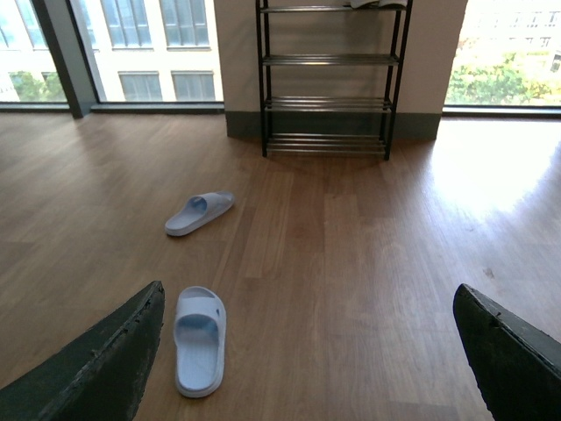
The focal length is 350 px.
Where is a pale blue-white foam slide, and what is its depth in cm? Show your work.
Location: (199, 328)
Edge pixels: (199, 287), (199, 396)
Size in the image = 396 - 287 = 109 px
Actual size ≈ 21.6 cm
Distance from the camera = focal length · actual size / size in the image = 350 · 21.6 / 109 = 69.4 cm
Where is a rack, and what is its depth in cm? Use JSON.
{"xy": [377, 142], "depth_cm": 158.1}
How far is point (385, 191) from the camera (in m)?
1.19
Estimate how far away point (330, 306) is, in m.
0.77
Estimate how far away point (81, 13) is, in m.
1.72
